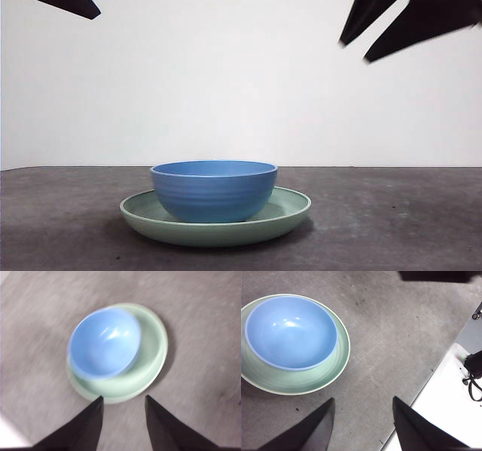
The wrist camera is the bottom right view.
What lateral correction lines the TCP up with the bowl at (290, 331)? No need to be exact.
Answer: It comes to 13 cm left.
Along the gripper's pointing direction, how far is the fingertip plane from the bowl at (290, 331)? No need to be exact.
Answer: It's 19 cm.
